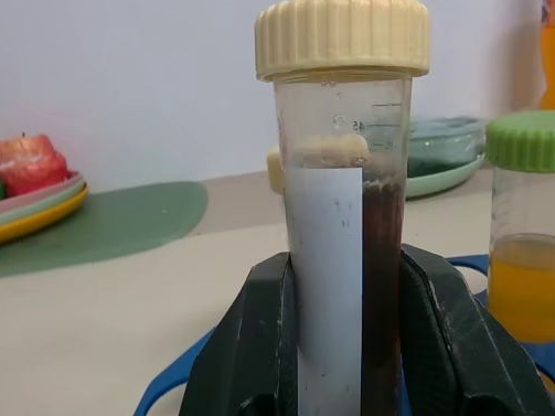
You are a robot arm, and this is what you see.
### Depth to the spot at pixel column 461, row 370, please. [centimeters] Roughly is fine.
Approx. 6 cm.

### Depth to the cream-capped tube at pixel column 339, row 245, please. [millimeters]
Approx. 80 mm.

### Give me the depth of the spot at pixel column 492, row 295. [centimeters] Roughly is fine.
Approx. 15 cm.

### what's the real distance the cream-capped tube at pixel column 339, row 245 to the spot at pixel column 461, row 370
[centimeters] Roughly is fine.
Approx. 3 cm.

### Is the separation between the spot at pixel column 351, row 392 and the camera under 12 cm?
Yes.

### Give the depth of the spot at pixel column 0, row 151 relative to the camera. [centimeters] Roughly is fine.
Approx. 49 cm.

